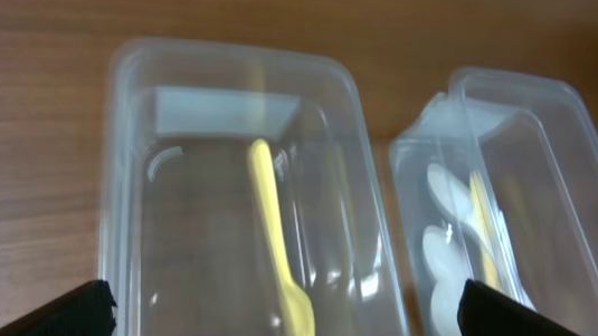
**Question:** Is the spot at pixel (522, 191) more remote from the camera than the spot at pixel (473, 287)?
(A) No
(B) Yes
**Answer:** (B) Yes

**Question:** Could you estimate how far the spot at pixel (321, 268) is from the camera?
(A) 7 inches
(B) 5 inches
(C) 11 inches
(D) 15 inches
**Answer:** (C) 11 inches

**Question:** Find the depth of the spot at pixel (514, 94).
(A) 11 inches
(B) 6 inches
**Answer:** (A) 11 inches

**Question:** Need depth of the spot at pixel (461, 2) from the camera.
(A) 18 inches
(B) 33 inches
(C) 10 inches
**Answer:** (A) 18 inches

